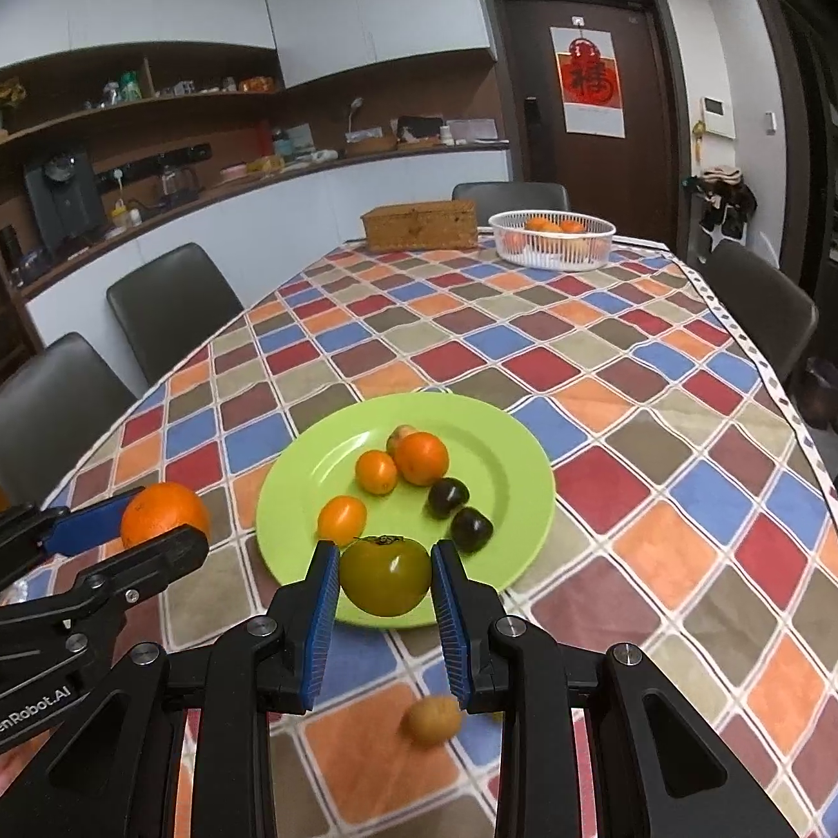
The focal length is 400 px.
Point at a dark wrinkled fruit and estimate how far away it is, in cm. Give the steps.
Location: (448, 493)
Edge pixels: (429, 508), (463, 483)
Size in pixels = √((463 − 429)² + (508 − 483)²) = 42 px
Physical size ≈ 2.9 cm
Distance = focal length × physical size / size in pixels = 400 × 2.9 / 42 = 27.6 cm
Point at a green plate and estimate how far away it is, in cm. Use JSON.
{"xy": [502, 467], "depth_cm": 29.1}
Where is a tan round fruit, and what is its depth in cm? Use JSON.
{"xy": [434, 717], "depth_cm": 16.0}
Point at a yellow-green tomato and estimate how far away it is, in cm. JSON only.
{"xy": [384, 571], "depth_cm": 11.0}
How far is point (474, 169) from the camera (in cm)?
145.9
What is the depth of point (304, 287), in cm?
75.0
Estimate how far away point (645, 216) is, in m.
1.60
